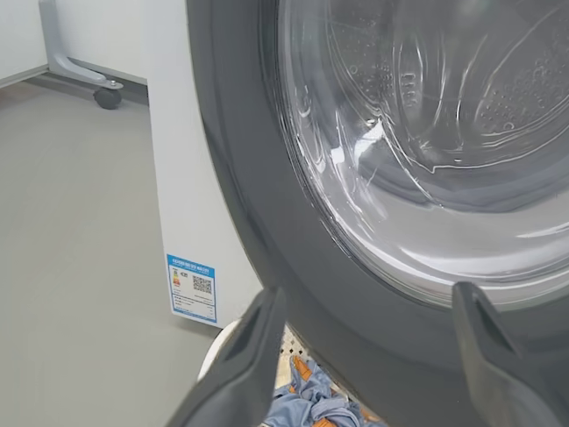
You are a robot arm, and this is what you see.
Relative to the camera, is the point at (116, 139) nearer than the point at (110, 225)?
No.

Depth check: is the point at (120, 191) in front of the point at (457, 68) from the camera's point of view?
No.

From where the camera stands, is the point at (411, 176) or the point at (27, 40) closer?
The point at (411, 176).

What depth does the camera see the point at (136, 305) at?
69.0 cm.

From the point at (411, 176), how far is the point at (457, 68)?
11.2 cm.

